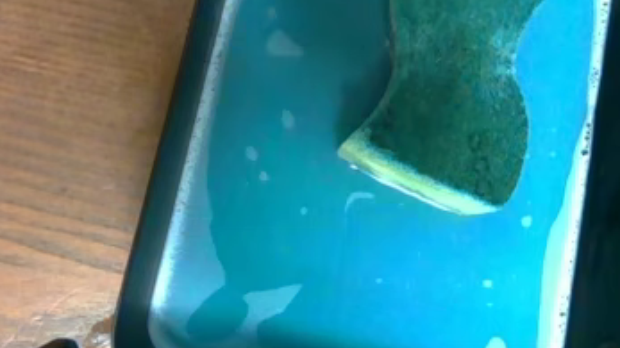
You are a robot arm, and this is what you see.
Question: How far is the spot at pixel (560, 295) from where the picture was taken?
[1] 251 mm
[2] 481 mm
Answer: [1] 251 mm

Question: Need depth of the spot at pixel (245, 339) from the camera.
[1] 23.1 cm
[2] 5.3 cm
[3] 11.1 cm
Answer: [1] 23.1 cm

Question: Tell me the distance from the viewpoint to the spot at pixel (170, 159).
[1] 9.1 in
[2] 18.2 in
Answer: [1] 9.1 in

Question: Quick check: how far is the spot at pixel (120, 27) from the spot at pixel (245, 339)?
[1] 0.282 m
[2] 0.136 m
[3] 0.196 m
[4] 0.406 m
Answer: [2] 0.136 m

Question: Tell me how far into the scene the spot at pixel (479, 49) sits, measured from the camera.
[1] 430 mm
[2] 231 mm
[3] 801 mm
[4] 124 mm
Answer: [2] 231 mm

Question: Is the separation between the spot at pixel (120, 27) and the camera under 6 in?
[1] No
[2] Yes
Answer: [1] No

